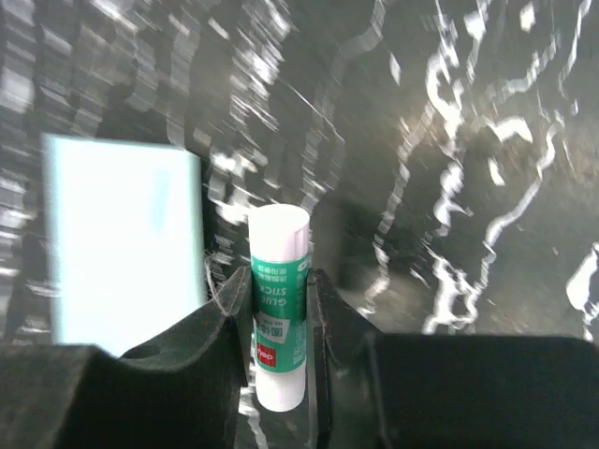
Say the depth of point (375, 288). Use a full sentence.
Judging by eye, point (375, 288) is 22.0 centimeters from the camera.
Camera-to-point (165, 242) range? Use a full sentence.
Point (165, 242) sits 26.3 centimeters from the camera.
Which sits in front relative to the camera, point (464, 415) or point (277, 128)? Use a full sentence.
Looking at point (464, 415) and point (277, 128), what sits nearer the lens is point (464, 415).
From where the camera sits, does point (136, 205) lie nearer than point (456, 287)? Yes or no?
no
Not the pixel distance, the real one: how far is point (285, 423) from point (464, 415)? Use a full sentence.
distance from point (285, 423) to point (464, 415) is roughly 25.0 centimeters
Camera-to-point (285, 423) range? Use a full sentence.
Point (285, 423) lies at roughly 25.3 centimeters from the camera.
